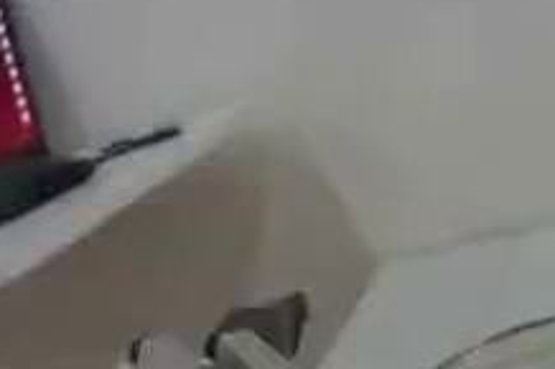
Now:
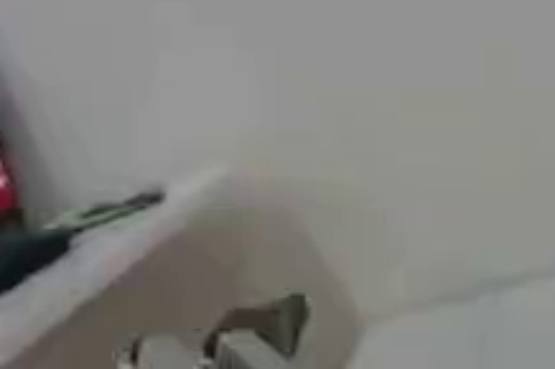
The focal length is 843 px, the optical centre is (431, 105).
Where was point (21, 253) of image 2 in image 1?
[40, 180]
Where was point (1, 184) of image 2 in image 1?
[27, 118]
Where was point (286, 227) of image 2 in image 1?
[303, 168]
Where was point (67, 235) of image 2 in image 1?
[85, 165]
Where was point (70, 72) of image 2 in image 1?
[93, 10]
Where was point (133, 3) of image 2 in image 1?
out of view
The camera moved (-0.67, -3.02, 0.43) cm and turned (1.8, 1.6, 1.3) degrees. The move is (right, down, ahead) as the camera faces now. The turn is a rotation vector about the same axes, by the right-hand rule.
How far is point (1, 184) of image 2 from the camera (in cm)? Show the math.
Match in image 1: (27, 118)
Lens distortion: small
Without the rotation = (27, 118) rotated by (-1.8, -1.6, -1.3) degrees = (-2, 154)
Disparity in y = 154 - 184 = -30 px
Pixels from centre = 154 - 105 = 49 px
Depth = (focal length · move down - pixels from centre · move ahead) / disparity = (843 · (-3.02) - 49 · 0.43) / (-30) = (-2545.86 - 21.07) / (-30) = -2566.93 / (-30) = 85.6 cm
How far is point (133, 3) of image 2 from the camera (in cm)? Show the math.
Match in image 1: out of view, so can't triangulate
Depth ≈ 83.3 cm
